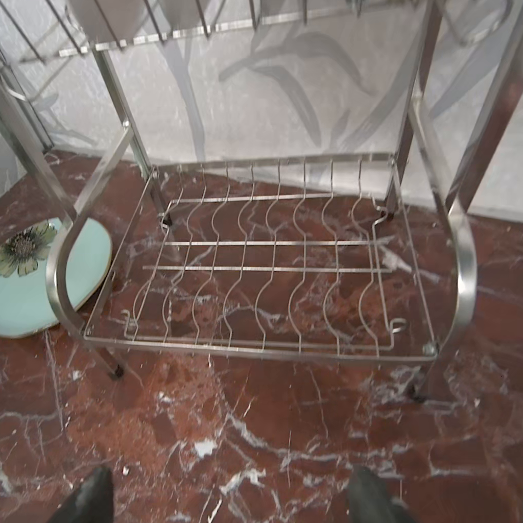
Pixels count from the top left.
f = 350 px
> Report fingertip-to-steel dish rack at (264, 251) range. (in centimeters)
38.2 centimetres
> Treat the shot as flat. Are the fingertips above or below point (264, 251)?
below
